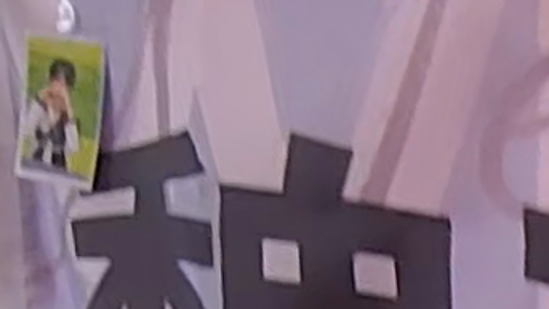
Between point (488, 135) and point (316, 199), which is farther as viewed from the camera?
point (316, 199)

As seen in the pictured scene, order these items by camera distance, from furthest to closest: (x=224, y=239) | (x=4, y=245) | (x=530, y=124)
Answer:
(x=4, y=245)
(x=224, y=239)
(x=530, y=124)

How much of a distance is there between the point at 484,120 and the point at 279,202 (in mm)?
119

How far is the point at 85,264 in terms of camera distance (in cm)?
66.9

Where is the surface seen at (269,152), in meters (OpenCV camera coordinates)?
(-0.003, -0.001, 0.549)

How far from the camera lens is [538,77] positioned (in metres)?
0.465

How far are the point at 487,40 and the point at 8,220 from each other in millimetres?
379

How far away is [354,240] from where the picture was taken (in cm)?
53.8

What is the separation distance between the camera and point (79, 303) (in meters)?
0.690

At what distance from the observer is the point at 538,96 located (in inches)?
18.41

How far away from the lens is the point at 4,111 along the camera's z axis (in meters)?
0.702

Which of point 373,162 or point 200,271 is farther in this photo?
point 200,271

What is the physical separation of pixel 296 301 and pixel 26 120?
0.726ft

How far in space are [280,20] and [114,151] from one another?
0.143 metres

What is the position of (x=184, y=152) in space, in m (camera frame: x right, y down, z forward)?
(-0.049, -0.001, 0.600)

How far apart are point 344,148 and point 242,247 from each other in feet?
0.290

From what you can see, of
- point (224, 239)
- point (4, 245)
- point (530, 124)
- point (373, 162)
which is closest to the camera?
point (530, 124)

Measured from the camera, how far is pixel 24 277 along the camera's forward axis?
0.739 meters

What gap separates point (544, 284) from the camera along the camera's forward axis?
19.15 inches

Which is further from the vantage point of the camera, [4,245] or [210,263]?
[4,245]

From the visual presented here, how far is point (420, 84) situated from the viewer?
0.500 meters

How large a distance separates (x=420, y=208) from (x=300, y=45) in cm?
10.3

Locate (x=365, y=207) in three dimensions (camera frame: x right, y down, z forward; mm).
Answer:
(43, 25, 530)
